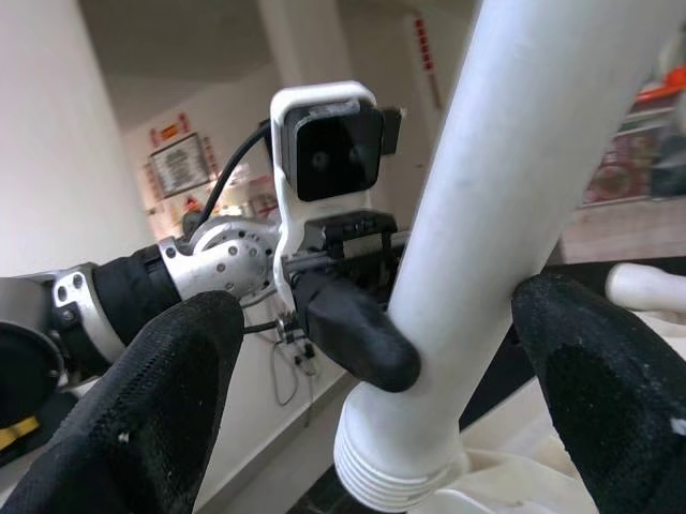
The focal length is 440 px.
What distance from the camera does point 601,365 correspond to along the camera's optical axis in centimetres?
6.8

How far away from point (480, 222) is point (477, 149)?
1.6 centimetres

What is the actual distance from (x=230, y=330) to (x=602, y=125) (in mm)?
81

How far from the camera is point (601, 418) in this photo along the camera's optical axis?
6.8cm

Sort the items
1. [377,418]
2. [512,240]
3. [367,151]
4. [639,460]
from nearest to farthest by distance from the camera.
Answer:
1. [639,460]
2. [512,240]
3. [377,418]
4. [367,151]

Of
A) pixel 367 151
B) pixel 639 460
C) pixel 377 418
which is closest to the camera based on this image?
pixel 639 460

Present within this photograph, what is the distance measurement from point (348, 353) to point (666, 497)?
7.3cm

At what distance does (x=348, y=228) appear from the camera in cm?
19.4

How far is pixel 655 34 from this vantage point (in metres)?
0.073

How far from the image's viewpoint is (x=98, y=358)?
9.61 inches

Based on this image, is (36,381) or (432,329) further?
(36,381)

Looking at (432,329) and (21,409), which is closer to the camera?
(432,329)

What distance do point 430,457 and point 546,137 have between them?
0.328ft

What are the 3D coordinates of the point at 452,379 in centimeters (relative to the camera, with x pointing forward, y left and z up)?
(11.3, -2.8, -3.3)

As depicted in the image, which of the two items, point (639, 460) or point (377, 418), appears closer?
point (639, 460)

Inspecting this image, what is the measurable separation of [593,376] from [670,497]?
0.018m

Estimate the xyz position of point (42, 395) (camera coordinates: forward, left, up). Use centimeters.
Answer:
(23.0, 16.1, -7.6)

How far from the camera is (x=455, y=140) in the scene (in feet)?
0.291

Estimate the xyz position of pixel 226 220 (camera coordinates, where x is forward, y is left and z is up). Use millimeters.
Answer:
(270, 73, 20)

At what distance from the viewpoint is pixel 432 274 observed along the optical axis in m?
0.101

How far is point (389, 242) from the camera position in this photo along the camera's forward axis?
0.204 meters

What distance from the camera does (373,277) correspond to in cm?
19.7
